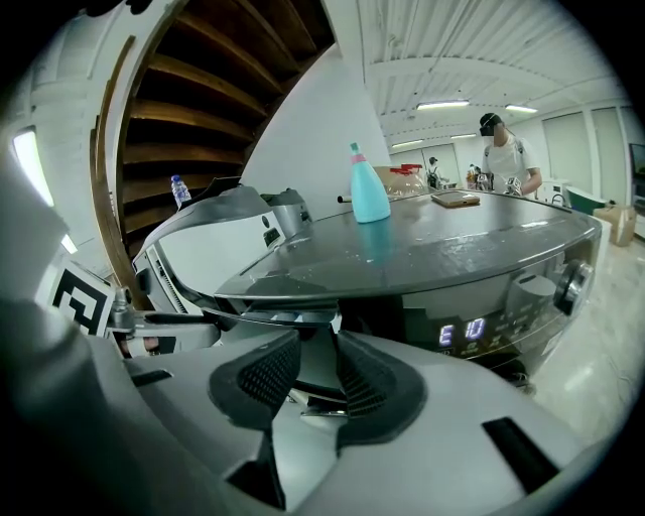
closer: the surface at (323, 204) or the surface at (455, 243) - The surface at (455, 243)
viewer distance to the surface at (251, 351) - 6.8 centimeters
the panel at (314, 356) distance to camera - 10.9 centimeters
